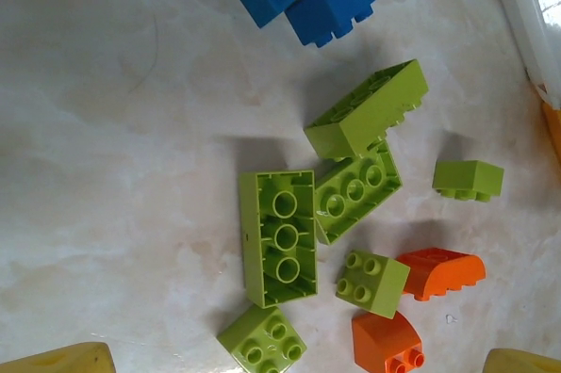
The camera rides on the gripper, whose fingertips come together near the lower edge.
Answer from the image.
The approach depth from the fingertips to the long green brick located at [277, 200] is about 0.101 m.
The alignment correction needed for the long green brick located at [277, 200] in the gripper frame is 0.010 m left and 0.005 m up.
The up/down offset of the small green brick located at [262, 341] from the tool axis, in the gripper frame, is 0.057 m down.
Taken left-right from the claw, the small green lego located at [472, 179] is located 0.110 m right.
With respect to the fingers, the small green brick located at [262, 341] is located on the left.
